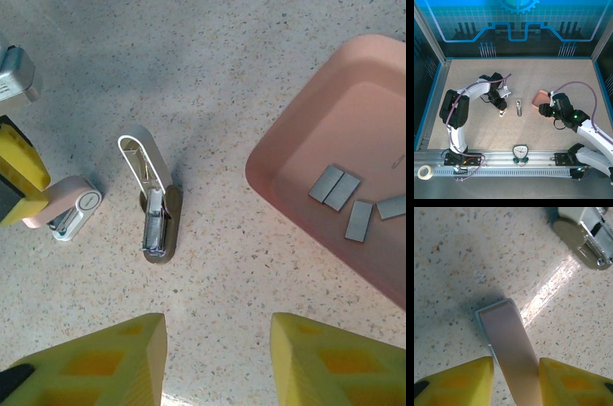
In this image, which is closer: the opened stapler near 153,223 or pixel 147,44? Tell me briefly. The opened stapler near 153,223 is closer.
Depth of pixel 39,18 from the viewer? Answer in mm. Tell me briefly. Somewhere near 473 mm.
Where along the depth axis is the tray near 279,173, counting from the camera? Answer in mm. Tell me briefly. Close to 255 mm.
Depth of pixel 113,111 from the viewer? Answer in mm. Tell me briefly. 357 mm, roughly.
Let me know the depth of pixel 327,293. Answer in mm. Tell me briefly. Around 221 mm.
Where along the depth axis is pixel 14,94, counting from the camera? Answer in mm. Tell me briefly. Around 210 mm.
